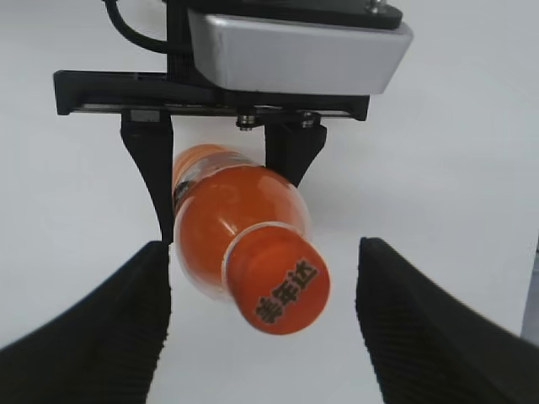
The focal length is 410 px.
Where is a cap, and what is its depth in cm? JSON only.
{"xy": [278, 275], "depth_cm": 12.4}
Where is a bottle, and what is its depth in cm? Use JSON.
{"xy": [244, 248], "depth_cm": 12.9}
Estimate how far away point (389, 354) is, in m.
0.10
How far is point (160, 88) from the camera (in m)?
0.20
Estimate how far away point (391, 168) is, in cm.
39.6
